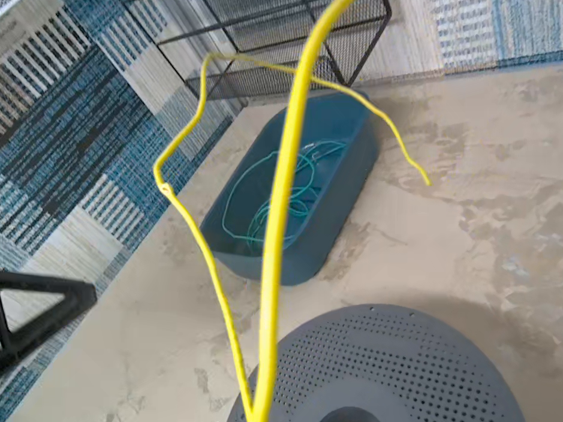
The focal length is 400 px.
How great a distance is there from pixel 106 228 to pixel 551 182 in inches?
26.26

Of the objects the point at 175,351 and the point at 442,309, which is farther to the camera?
the point at 175,351

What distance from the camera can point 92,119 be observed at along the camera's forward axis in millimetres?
705

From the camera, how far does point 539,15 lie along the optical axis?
0.478 meters

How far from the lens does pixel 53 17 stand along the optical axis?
0.656 m

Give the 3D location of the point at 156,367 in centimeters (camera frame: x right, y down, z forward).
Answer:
(-15.4, 18.1, 47.4)

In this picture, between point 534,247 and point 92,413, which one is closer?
point 534,247

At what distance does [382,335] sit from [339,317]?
0.038 meters

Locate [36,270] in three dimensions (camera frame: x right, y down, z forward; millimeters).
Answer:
(-412, 95, 658)

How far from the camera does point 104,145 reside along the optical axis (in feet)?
2.366

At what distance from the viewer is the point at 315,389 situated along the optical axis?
27.4 cm

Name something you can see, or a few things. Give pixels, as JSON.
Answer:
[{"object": "yellow cable", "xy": [281, 220]}]

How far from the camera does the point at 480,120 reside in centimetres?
46.6

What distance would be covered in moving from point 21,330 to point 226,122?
2.221 ft

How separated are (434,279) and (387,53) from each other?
36.7cm

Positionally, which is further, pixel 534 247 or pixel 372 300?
pixel 372 300

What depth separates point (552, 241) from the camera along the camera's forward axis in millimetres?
333

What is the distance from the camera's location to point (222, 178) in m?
0.692
